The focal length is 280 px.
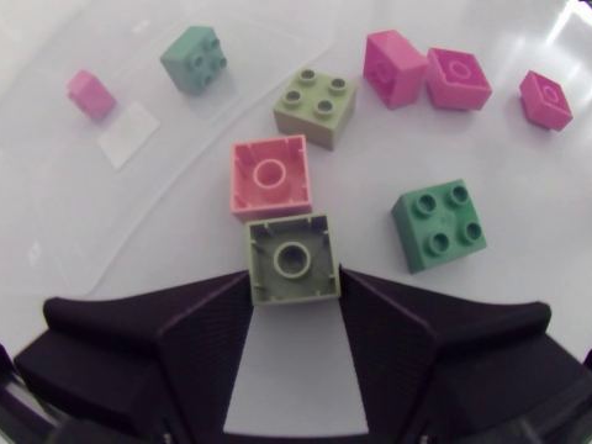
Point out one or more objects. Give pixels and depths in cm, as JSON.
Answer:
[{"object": "olive brick", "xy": [292, 257], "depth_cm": 10.7}]

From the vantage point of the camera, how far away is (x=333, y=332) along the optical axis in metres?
0.111

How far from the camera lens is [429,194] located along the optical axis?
0.328ft

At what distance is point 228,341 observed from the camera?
0.246 feet

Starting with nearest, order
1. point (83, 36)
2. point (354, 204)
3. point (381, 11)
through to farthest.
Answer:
point (354, 204) < point (381, 11) < point (83, 36)

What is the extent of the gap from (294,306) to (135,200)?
103 millimetres

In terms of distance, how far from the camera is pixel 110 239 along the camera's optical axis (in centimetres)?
13.2

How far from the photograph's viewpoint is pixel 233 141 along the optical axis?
0.464ft

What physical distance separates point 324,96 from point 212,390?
0.408ft

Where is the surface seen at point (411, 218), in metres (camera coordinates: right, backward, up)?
(0.045, -0.102, 0.001)

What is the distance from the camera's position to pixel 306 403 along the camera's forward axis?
0.337 feet

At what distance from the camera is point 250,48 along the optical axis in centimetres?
16.2

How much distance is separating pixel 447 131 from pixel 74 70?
345 mm

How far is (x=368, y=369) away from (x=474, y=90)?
0.461 feet

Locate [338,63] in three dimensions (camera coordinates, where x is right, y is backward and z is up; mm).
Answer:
(26, -151, 97)

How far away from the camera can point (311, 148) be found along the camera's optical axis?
136 millimetres

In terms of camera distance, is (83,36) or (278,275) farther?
(83,36)

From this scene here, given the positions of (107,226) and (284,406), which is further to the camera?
(107,226)
